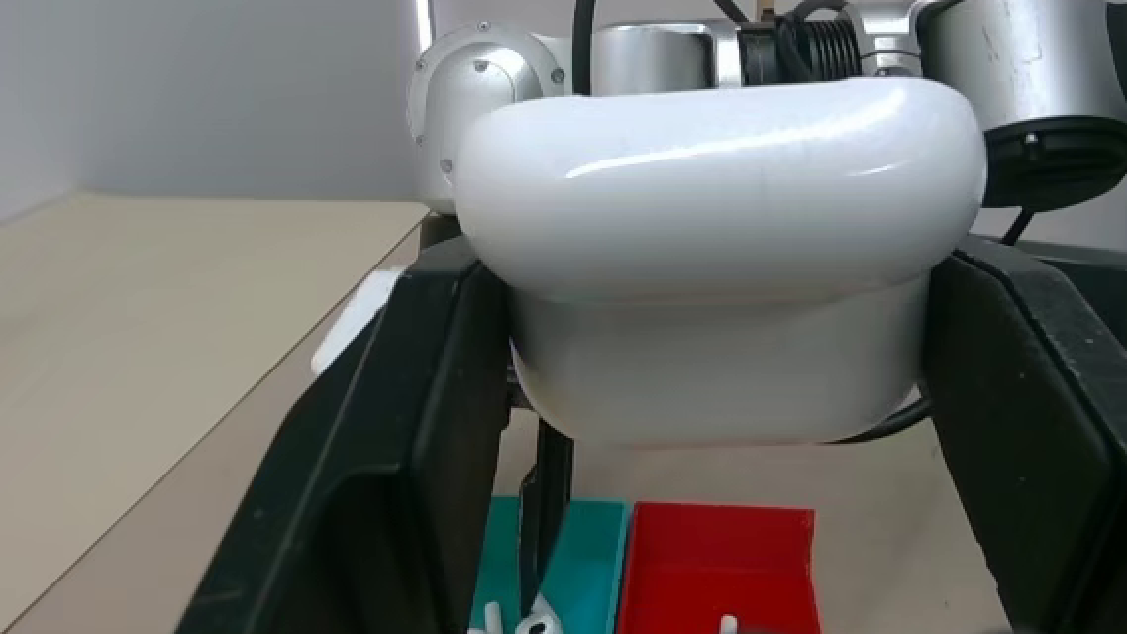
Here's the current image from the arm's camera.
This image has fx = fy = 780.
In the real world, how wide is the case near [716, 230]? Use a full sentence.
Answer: The case near [716, 230] measures 0.05 metres across.
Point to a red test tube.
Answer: This image doesn't seem to have a red test tube in it.
